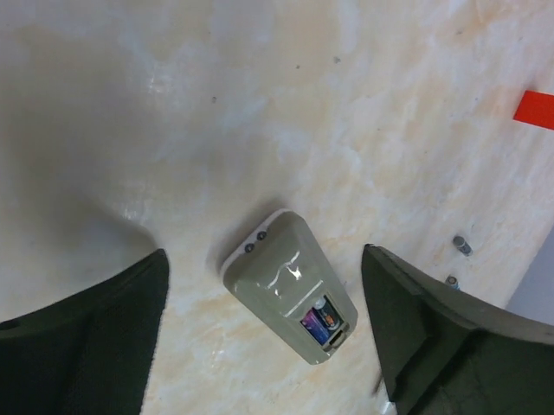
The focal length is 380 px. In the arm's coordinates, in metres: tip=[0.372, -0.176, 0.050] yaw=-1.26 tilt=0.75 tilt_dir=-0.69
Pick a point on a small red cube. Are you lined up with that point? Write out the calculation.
Small red cube: pixel (543, 107)
Spot straight below the gripper: (227, 224)
Error right in the image ≈ 0.290 m
Error up in the image ≈ 0.017 m
Image right, in the arm's axes = (cos(yaw), sin(yaw)) = (cos(-1.26), sin(-1.26)) = (0.306, -0.952)
Image up, in the arm's axes = (-sin(yaw), cos(yaw)) = (0.952, 0.306)
Move = error right × image right + error up × image up = 0.290 × (0.306, -0.952) + 0.017 × (0.952, 0.306) = (0.105, -0.271) m
Target = tip + move = (0.372, -0.176) + (0.105, -0.271) = (0.477, -0.447) m
Length of the move = √(0.105² + (-0.271)²) = 0.291 m
Lined up (within 0.02 m)? 0.291 ≥ 0.02, so no
